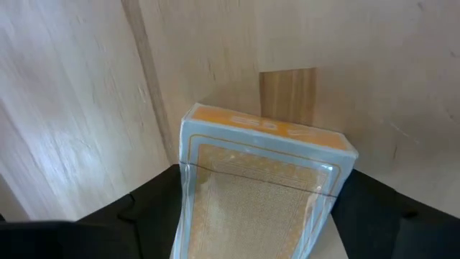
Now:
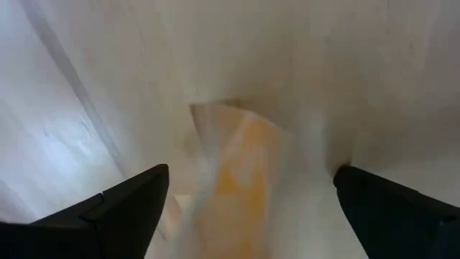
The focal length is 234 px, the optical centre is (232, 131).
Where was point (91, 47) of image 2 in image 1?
out of view
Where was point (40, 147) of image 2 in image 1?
[79, 110]
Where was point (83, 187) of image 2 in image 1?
[116, 163]
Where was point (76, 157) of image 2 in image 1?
[118, 125]
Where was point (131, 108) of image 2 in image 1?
[199, 65]
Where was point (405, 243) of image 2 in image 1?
on the gripper
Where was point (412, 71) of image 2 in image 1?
out of view
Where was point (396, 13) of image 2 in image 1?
out of view
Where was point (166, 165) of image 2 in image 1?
on the gripper
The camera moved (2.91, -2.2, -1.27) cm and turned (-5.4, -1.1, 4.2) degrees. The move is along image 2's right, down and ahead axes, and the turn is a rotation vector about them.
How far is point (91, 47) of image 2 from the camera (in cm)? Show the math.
Match in image 1: out of view, so can't triangulate
Depth by eye ≈ 8.4 cm
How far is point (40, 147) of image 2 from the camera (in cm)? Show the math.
Match in image 1: (79, 110)
Lens distortion: small
Without the rotation = (79, 110) rotated by (5.4, 1.1, -4.2) degrees = (82, 99)
Shift in y = 99 - 147 = -48 px
Pixels from centre = 99 - 131 = -32 px
Depth = (focal length × move down - pixels from centre × move ahead) / shift = (234 × (-2.2) - (-32) × (-1.27)) / (-48) = (-514.8 - 40.64) / (-48) = -555.44 / (-48) = 11.6 cm
